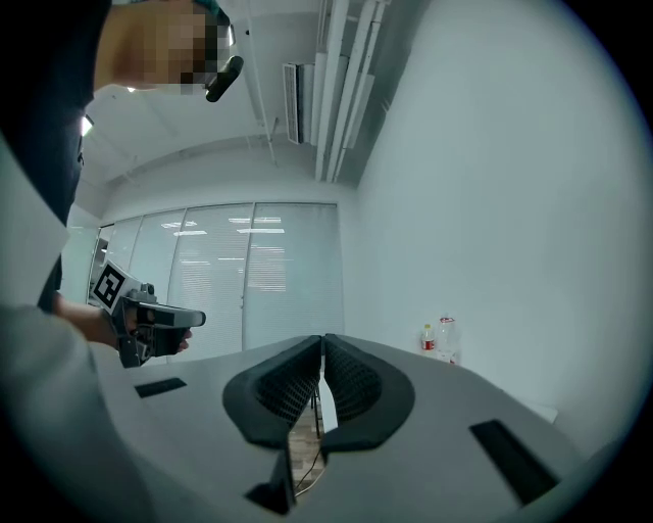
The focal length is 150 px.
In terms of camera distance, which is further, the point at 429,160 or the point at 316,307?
the point at 316,307

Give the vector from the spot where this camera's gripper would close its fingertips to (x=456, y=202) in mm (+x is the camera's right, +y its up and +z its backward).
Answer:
(592, 306, -445)

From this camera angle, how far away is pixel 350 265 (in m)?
1.78

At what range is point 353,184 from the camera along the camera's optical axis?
215.7 centimetres

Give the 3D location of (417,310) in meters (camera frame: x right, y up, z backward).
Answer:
(0.541, -0.304, -0.815)

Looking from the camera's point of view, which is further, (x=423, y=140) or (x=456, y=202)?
(x=423, y=140)

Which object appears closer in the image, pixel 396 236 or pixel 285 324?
pixel 396 236

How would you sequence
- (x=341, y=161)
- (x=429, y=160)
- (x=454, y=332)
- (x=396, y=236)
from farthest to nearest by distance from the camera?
(x=341, y=161), (x=396, y=236), (x=429, y=160), (x=454, y=332)

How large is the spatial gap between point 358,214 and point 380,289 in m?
1.10

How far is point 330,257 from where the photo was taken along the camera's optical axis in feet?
5.92

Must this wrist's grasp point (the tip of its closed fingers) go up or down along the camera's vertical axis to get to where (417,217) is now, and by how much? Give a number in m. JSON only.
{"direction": "up", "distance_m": 0.309}

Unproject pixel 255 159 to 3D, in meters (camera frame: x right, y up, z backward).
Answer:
(-1.159, 1.614, -2.129)

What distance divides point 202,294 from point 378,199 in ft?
7.26

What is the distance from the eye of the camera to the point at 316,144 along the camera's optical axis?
1584 mm

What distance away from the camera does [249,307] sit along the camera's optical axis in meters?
1.54

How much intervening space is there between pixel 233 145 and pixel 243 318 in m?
2.90

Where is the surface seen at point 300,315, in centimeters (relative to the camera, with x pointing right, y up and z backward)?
(-28.2, -60.3, -158.5)

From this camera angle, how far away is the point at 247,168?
2063 mm

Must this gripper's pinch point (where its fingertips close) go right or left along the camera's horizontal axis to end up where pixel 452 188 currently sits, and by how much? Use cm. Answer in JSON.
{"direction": "right", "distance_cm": 59.5}

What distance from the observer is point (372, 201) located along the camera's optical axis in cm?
154.7

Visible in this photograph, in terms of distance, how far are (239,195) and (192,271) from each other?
3.890 feet

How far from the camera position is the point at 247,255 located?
1.69 m

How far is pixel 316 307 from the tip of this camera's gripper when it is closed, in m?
1.60

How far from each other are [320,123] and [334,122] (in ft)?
0.48

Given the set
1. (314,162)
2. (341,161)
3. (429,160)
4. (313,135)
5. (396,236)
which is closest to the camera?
(429,160)

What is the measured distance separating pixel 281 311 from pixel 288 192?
1.53m

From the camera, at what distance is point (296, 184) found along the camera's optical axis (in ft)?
6.72
